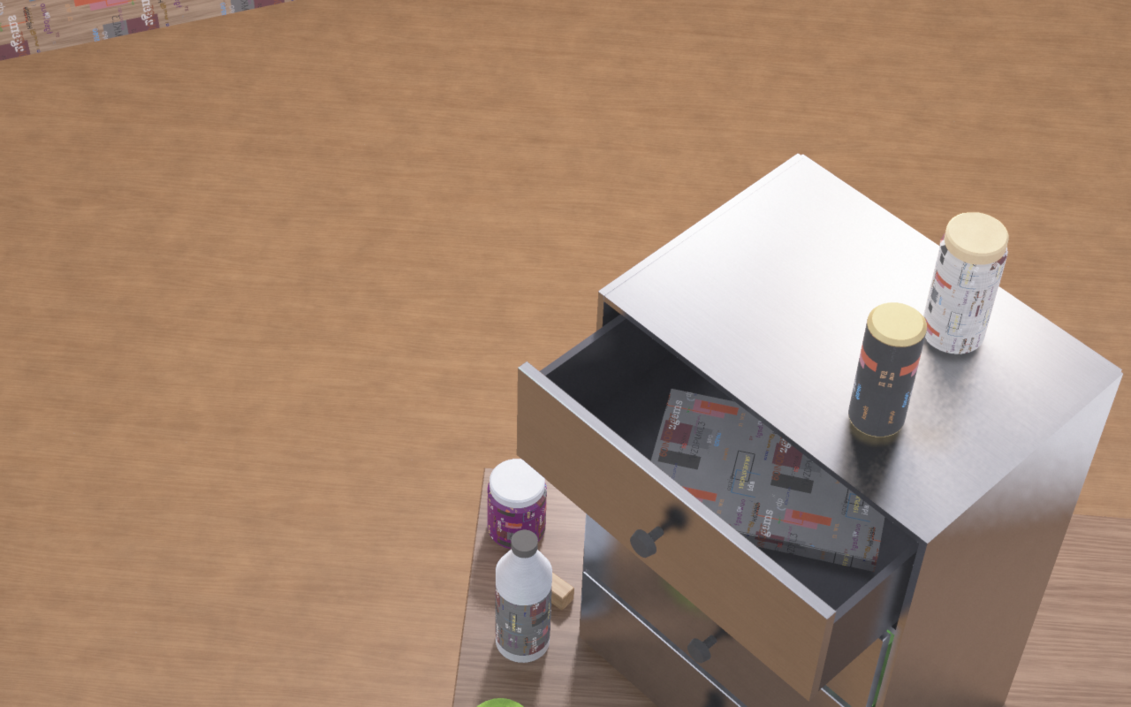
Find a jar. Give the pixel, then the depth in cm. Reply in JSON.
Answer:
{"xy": [515, 501], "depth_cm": 240.8}

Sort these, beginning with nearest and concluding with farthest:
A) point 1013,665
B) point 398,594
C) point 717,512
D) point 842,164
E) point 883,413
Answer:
1. point 883,413
2. point 717,512
3. point 1013,665
4. point 398,594
5. point 842,164

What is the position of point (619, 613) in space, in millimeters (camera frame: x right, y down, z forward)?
(62, 296, 2273)

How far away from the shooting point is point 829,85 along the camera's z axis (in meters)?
4.39

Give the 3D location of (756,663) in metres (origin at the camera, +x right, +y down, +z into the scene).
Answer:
(0.200, 0.325, 2.093)

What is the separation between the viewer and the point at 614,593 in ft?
7.44

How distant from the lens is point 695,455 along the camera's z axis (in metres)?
1.99

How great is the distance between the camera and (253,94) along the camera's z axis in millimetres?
4321

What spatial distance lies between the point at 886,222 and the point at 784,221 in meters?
0.10

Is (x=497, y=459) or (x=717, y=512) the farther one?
(x=497, y=459)

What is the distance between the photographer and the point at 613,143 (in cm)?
424.7

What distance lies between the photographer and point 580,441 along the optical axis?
1890 mm

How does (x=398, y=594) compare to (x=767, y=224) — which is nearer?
(x=767, y=224)

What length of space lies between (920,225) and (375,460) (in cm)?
125.3

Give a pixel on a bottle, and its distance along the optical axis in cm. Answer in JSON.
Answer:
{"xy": [523, 600], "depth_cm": 227.6}

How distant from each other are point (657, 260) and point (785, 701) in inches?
19.17

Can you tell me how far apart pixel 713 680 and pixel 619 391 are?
1.184ft

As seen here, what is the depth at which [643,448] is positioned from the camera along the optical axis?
2.02 meters

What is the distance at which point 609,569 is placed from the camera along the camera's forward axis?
7.331 ft
